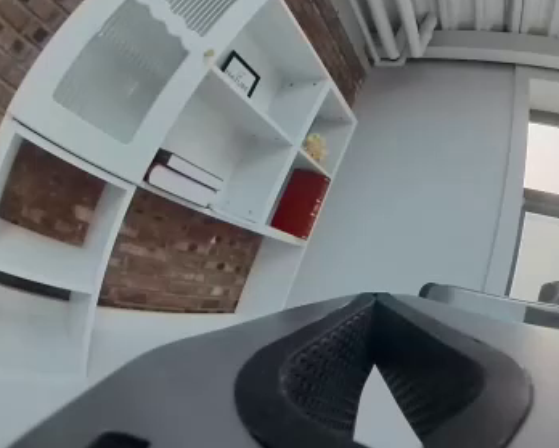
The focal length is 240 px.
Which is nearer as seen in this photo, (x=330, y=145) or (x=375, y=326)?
(x=375, y=326)

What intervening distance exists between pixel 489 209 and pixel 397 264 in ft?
1.693

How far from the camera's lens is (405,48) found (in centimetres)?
114.3

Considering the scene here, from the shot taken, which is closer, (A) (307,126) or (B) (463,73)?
(A) (307,126)

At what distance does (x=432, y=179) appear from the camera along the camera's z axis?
3.390 ft

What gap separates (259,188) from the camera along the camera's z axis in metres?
0.879

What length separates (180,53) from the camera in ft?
1.572

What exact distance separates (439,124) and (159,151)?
132.0 cm

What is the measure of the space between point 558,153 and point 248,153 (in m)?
1.844

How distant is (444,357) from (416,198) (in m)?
1.192

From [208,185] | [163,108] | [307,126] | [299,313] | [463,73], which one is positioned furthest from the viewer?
[463,73]

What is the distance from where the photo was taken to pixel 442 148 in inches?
40.54

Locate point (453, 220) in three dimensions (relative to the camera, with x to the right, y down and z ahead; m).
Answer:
(0.790, 0.016, 0.933)

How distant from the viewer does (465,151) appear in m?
0.949

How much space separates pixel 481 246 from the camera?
2.739 ft

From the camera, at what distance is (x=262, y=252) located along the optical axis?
1.199 meters

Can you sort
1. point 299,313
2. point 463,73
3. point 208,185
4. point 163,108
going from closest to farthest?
point 299,313 → point 163,108 → point 208,185 → point 463,73

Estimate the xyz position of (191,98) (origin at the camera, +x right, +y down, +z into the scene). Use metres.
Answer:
(-0.313, -0.395, 0.772)

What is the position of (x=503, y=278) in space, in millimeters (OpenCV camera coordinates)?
(909, 292, 750)

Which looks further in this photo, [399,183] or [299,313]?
[399,183]

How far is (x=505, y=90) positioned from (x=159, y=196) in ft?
5.945

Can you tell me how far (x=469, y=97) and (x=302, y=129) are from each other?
1.080m

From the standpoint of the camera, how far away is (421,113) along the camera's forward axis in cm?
115.1
